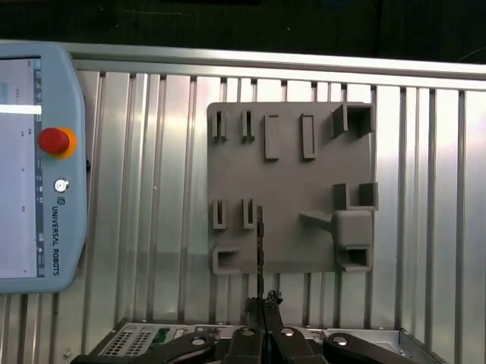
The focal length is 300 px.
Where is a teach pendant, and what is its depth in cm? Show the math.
Position in the image: (31, 167)
Endpoints: (43, 42), (43, 292)
Span in pixels = 292 - 42 = 250 px
True span ≈ 29.1 cm
Depth = focal length · true span / span in pixels = 300 · 29.1 / 250 = 34.9 cm
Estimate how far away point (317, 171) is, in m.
0.381
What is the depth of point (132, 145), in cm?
38.5
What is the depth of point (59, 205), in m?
0.342
